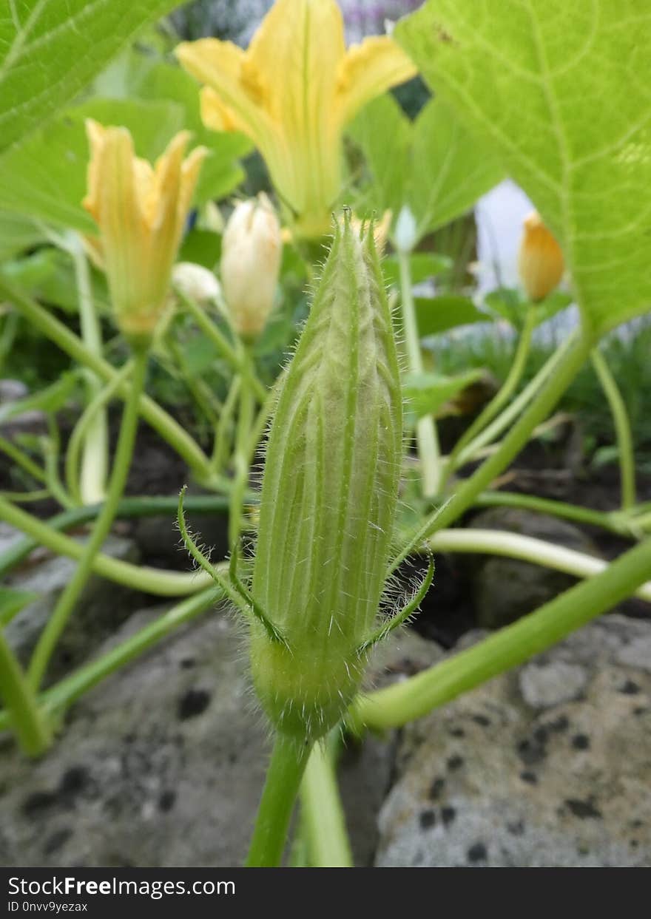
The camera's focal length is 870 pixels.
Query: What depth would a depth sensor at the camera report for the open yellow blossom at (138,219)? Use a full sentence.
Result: The image puts the open yellow blossom at (138,219) at a depth of 32.3cm.
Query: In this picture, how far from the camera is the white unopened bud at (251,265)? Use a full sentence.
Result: Relative to the camera, the white unopened bud at (251,265) sits at a depth of 37.2cm.
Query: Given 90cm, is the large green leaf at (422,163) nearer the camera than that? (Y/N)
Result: Y
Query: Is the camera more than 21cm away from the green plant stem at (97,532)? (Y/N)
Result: Y
